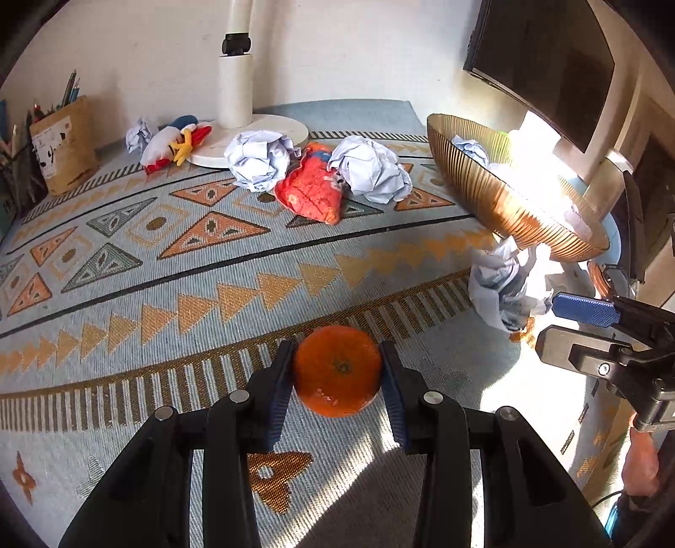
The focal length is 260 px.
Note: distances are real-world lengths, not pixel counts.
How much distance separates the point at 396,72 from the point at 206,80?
0.32m

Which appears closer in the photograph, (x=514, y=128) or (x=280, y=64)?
(x=280, y=64)

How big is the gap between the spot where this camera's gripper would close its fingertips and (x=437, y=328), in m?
0.07

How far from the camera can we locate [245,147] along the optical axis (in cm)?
16.1

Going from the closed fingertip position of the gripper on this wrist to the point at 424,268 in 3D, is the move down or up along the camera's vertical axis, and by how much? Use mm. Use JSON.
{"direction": "up", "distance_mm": 44}

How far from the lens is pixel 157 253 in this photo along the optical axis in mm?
156

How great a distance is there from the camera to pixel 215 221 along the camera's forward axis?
0.18 meters

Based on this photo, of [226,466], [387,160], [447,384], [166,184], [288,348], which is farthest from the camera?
[166,184]

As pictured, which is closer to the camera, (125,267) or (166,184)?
(125,267)

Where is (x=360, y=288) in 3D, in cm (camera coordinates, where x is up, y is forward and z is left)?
(-0.5, 16.4, -1.6)

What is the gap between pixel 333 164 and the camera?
0.18 meters

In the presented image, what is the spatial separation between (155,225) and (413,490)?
25.0 centimetres

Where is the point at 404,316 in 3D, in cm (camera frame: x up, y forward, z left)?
(-2.2, 15.6, -4.3)

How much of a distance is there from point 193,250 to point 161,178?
13.1 centimetres

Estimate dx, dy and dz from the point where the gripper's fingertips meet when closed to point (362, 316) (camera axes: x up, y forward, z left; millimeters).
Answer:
(14, 21, -17)

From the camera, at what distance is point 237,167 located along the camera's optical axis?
180mm

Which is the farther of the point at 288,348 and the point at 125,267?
the point at 125,267

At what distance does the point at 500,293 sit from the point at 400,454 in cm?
10.5

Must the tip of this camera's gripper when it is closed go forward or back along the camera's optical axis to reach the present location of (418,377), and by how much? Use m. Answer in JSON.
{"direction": "back", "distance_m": 0.043}

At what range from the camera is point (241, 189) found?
212mm

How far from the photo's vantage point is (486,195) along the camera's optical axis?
181 millimetres

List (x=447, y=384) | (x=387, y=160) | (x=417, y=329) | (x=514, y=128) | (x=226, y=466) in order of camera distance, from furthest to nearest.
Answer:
(x=514, y=128), (x=387, y=160), (x=417, y=329), (x=447, y=384), (x=226, y=466)

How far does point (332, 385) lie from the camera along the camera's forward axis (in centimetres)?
9.2

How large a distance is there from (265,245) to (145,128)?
25.4 cm

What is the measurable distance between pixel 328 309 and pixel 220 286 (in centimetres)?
6.7

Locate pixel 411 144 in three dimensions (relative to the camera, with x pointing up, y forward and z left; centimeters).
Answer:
(21.5, 35.3, -12.0)

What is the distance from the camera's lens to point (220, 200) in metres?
0.20
